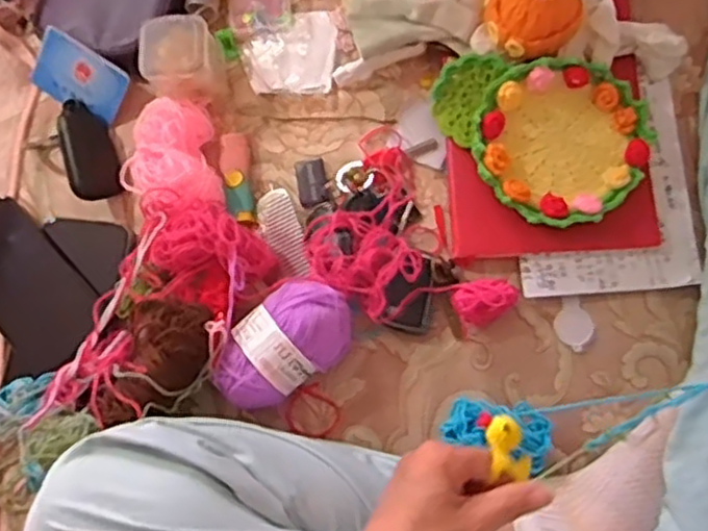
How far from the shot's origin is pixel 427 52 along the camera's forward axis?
0.652 metres

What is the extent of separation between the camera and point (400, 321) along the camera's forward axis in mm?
594

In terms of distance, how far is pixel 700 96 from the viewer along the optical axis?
648 millimetres

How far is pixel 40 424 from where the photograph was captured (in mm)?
561

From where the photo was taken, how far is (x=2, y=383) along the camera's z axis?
2.010 ft

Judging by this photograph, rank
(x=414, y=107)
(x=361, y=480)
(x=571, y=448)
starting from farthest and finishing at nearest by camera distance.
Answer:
(x=414, y=107) → (x=571, y=448) → (x=361, y=480)

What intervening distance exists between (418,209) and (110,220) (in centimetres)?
26.8

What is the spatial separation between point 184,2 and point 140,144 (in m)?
0.142

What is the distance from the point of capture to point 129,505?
447 millimetres

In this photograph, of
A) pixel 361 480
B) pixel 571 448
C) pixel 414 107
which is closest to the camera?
pixel 361 480

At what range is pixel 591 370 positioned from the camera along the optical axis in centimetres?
59.4

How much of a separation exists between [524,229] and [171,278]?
0.968ft

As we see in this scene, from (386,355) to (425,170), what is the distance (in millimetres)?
168

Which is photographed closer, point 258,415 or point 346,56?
point 258,415

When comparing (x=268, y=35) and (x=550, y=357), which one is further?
(x=268, y=35)

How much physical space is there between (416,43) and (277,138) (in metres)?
0.151

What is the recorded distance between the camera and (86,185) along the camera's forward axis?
62.8cm

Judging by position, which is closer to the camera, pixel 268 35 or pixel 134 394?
pixel 134 394

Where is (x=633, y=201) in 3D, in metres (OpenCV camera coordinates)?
(0.238, -0.055, 0.599)

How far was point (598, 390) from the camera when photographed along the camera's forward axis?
590mm

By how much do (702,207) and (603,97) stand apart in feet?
0.427

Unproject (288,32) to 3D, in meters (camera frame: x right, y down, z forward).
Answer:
(-0.059, -0.213, 0.671)

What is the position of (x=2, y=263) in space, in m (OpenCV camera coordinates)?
(-0.294, -0.001, 0.634)
